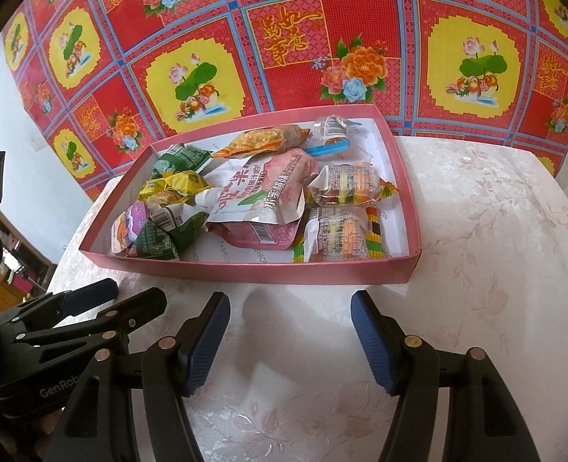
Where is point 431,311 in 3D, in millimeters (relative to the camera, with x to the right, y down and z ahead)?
(82, 45, 108)

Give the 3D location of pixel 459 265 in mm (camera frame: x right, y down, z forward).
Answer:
(110, 22, 118)

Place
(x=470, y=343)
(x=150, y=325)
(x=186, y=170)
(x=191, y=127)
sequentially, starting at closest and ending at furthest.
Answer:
(x=470, y=343) < (x=150, y=325) < (x=186, y=170) < (x=191, y=127)

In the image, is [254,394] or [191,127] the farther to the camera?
[191,127]

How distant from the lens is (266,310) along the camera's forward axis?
0.437 feet

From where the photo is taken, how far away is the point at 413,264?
104mm

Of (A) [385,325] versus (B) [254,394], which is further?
(B) [254,394]

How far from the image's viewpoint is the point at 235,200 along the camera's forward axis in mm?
146

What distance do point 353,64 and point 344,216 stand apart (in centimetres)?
15.2

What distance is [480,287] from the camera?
0.10 metres

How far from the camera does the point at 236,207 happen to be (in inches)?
5.51

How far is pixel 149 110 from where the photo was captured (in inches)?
9.06

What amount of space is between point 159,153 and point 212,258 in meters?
0.20

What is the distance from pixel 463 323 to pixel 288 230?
0.385ft

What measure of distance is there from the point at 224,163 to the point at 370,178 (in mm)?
164

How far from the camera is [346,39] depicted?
15.2 centimetres

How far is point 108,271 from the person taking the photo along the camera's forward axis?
186 millimetres

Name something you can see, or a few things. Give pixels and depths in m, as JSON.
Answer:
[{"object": "overlapping white pouch", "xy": [249, 191], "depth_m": 0.150}]
